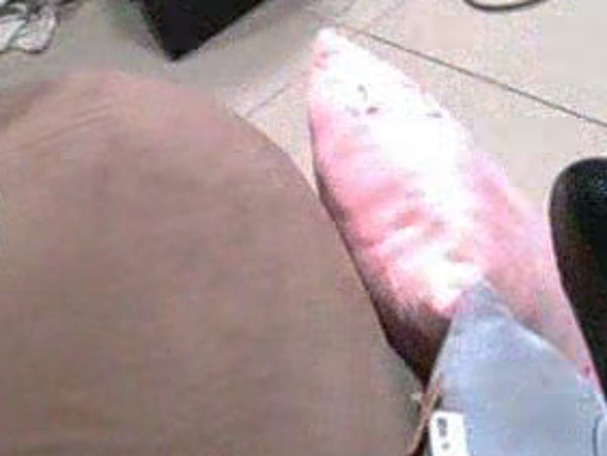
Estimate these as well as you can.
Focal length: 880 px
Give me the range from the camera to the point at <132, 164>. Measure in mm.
585 millimetres

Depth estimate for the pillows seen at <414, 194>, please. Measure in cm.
55.4 centimetres

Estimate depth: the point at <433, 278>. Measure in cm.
50.7 centimetres

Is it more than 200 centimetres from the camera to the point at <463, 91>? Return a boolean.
false

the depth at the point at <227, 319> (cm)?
47.1 centimetres

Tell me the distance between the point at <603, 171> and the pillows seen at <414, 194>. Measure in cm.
45.5 centimetres

